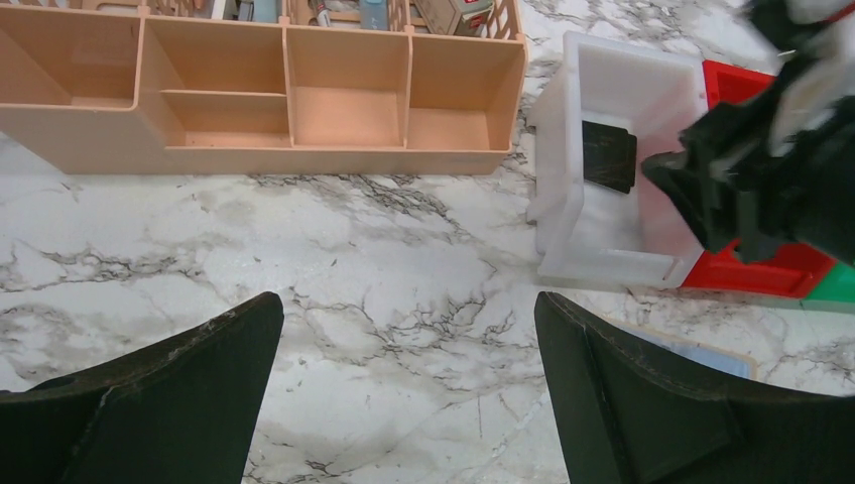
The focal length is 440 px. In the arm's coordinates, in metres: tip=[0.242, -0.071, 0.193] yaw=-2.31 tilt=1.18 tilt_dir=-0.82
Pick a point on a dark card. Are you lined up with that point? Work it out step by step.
Dark card: at (610, 155)
Spot straight below the gripper: (372, 344)
Offset right in the picture: about 0.207 m
Offset up in the picture: about 0.168 m
Picture right, in the arm's axes = (cos(yaw), sin(yaw)) = (cos(-2.31), sin(-2.31)) = (-0.674, -0.739)
Picture up, in the arm's axes = (-sin(yaw), cos(yaw)) = (0.739, -0.674)
Move = offset right * picture right + offset up * picture up = 0.207 * (-0.674, -0.739) + 0.168 * (0.739, -0.674) = (-0.015, -0.266) m
Goal = tip + move = (0.242, -0.071) + (-0.015, -0.266) = (0.227, -0.337) m
Distance to move = sqrt((-0.015)^2 + (-0.266)^2) = 0.266 m
Lined up (within 0.02 m)? 0.266 >= 0.02, so no
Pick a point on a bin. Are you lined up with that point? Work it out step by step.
Bin: at (605, 266)
Spot straight below the gripper: (372, 344)
Offset right in the picture: about 0.171 m
Offset up in the picture: about 0.057 m
Picture right, in the arm's axes = (cos(yaw), sin(yaw)) = (cos(-2.31), sin(-2.31)) = (-0.674, -0.739)
Picture up, in the arm's axes = (-sin(yaw), cos(yaw)) = (0.739, -0.674)
Move = offset right * picture right + offset up * picture up = 0.171 * (-0.674, -0.739) + 0.057 * (0.739, -0.674) = (-0.073, -0.165) m
Goal = tip + move = (0.242, -0.071) + (-0.073, -0.165) = (0.169, -0.236) m
Distance to move = sqrt((-0.073)^2 + (-0.165)^2) = 0.180 m
Lined up (within 0.02 m)? 0.180 >= 0.02, so no
